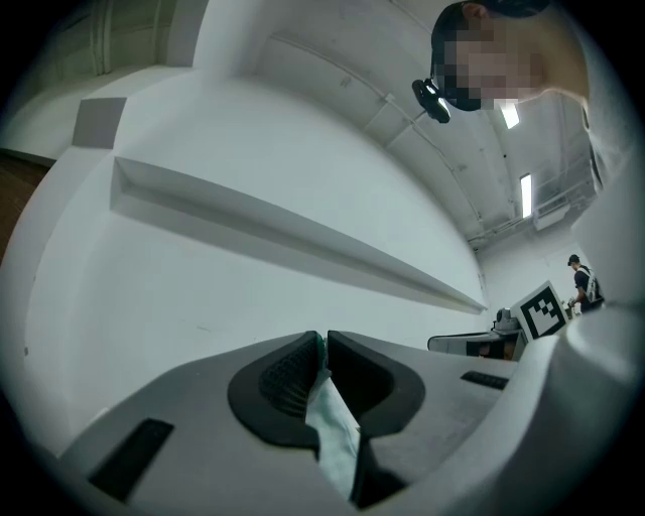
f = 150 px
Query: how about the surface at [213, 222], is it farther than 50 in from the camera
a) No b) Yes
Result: a
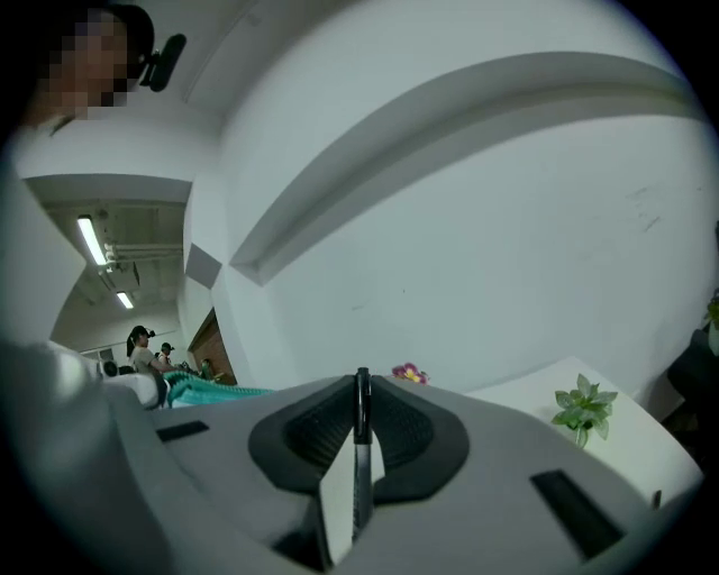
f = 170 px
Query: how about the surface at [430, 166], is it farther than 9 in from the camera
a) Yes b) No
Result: a
